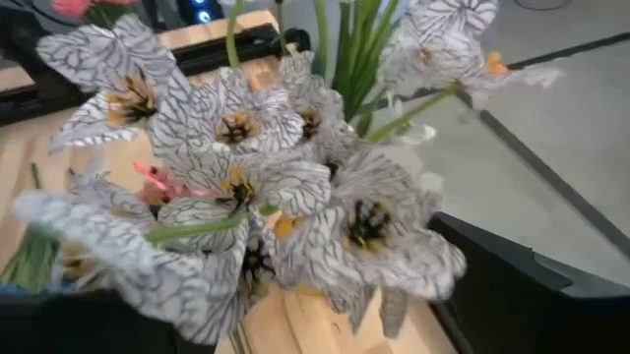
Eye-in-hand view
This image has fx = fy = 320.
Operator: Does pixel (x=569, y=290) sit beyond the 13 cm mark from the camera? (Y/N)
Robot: N.
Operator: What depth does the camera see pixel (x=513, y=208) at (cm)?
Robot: About 133 cm.
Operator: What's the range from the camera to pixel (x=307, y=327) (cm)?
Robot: About 31 cm.
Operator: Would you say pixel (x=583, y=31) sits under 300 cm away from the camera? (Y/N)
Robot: Y.
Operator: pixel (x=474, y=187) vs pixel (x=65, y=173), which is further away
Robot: Pixel (x=474, y=187).
